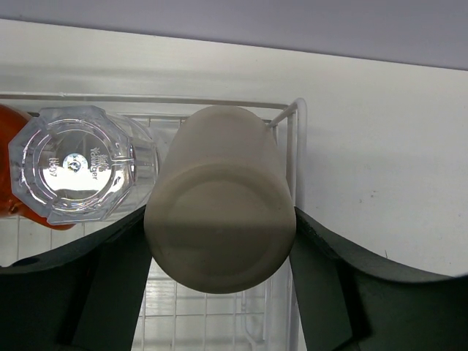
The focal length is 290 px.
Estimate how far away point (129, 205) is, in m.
0.167
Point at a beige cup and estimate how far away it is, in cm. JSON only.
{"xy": [220, 219], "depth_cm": 10.7}
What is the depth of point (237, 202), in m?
0.106
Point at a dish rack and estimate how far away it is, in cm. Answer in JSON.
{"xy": [180, 318], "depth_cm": 29.1}
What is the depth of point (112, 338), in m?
0.096
